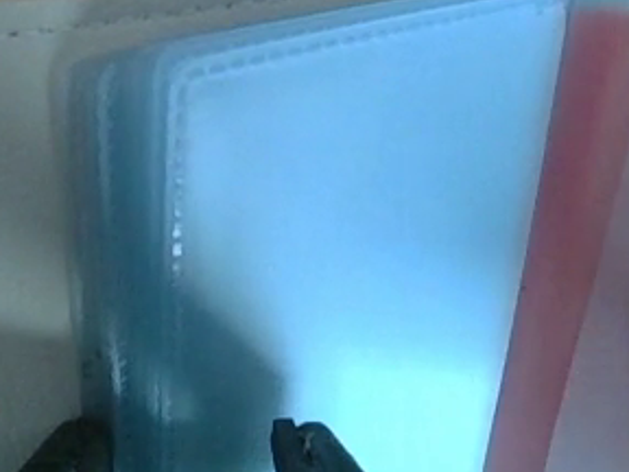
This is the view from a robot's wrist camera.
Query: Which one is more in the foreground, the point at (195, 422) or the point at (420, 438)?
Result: point at (195, 422)
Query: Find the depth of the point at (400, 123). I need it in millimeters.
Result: 95
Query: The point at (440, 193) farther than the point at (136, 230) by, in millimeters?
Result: 24
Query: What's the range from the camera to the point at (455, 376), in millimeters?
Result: 122
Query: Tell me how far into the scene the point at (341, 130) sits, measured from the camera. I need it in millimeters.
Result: 90
